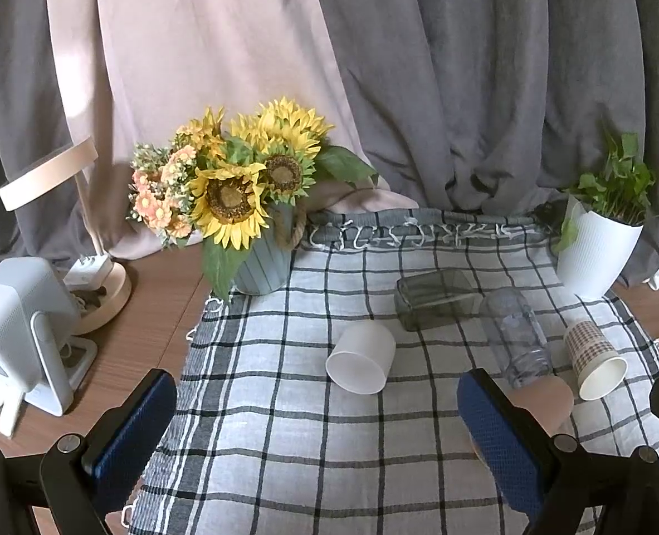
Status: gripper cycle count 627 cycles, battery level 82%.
Depth estimate for the white cup at (361, 358), please. [millimetres] Digits only. -> 341
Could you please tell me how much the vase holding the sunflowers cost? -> Sorry, I can't tell its price
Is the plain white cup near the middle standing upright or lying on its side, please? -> The plain white cup is lying on its side.
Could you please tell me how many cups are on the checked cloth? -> Five cups
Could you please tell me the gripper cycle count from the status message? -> The gripper cycle count is 627 cycles.
